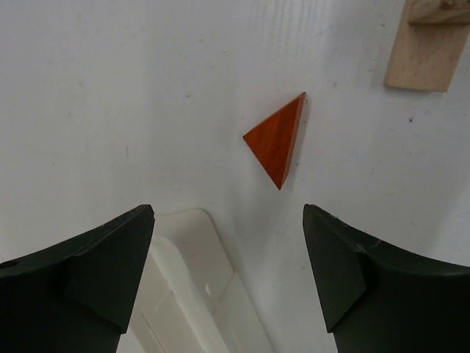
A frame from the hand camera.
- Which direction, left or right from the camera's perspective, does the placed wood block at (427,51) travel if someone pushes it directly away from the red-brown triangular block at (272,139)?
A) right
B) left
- A) right
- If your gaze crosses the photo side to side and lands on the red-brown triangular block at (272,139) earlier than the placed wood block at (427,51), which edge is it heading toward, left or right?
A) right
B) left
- A) right
